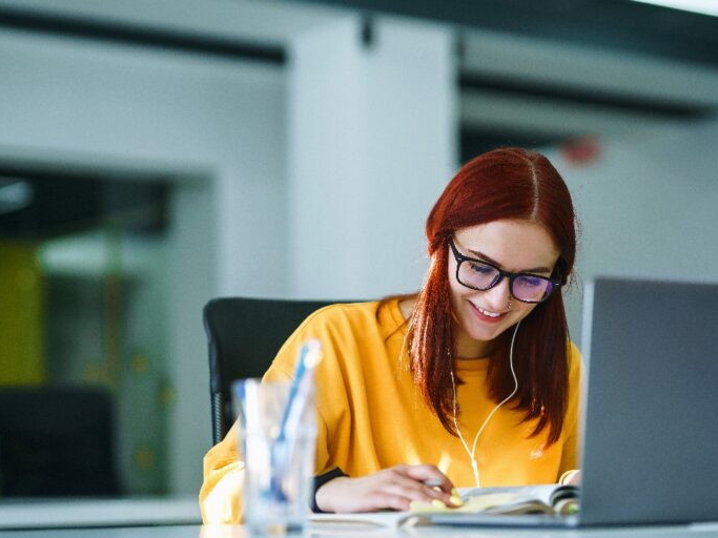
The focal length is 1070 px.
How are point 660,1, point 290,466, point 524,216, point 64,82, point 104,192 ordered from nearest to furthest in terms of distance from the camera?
point 290,466 < point 524,216 < point 660,1 < point 64,82 < point 104,192

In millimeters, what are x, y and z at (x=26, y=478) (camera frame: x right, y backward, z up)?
(-1245, -4038, -786)

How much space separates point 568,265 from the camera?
175 centimetres

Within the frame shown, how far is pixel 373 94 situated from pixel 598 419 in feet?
12.5

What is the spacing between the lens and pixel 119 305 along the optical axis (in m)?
6.51

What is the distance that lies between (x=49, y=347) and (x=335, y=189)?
2.50 m

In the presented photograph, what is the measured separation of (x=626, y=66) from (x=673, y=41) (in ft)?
4.85

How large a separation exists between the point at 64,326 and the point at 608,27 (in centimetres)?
381

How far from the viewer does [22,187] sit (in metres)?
6.24

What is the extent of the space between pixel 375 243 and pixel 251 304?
2.90 metres

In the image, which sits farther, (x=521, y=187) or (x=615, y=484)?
(x=521, y=187)

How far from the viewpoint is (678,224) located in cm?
684

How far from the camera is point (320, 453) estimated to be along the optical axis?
5.61 feet

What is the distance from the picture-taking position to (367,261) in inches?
188

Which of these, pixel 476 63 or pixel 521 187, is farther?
pixel 476 63

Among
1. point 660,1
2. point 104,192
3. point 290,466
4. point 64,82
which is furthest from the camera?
point 104,192

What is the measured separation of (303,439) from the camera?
3.68ft

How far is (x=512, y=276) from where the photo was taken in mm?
1666

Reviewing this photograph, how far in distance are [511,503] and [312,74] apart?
13.0ft

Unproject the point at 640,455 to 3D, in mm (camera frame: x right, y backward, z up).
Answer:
(304, -1156, -201)

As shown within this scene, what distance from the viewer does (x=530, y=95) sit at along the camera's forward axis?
6.25 metres

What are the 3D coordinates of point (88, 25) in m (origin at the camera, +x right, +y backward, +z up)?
(-1.27, -5.05, 1.14)

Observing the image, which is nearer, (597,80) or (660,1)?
(660,1)
